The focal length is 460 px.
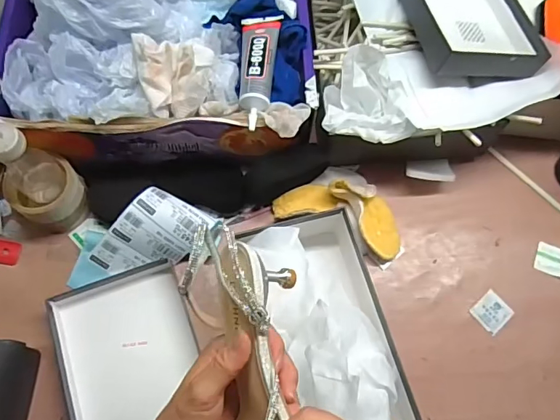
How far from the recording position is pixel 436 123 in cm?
58.5

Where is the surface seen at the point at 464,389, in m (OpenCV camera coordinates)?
(0.241, 0.234, 0.602)

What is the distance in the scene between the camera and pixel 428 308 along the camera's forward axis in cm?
64.0

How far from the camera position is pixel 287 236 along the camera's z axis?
1.893 ft

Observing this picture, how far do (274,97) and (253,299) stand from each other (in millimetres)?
346

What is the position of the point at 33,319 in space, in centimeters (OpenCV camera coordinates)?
(-32.4, 14.4, 60.4)

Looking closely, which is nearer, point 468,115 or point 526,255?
point 468,115

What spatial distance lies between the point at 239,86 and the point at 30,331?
41.6 centimetres

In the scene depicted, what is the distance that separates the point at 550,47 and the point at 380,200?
30.0 centimetres

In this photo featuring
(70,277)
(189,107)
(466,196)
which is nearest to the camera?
(189,107)

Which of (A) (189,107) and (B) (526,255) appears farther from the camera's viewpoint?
(B) (526,255)

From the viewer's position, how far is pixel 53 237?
0.65 metres

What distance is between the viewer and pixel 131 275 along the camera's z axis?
626 millimetres

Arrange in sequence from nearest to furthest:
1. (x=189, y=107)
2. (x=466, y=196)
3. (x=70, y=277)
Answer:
(x=189, y=107), (x=70, y=277), (x=466, y=196)

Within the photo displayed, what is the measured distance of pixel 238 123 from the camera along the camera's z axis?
57.0cm

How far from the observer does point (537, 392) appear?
605 mm

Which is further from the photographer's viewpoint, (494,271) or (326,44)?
(326,44)

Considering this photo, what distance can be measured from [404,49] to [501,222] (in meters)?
0.29

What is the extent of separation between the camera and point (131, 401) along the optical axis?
578 mm

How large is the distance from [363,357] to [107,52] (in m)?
0.50

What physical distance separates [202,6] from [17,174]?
1.162 ft

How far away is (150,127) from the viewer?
22.15 inches

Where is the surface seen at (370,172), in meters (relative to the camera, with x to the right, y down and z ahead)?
(0.139, -0.058, 0.708)
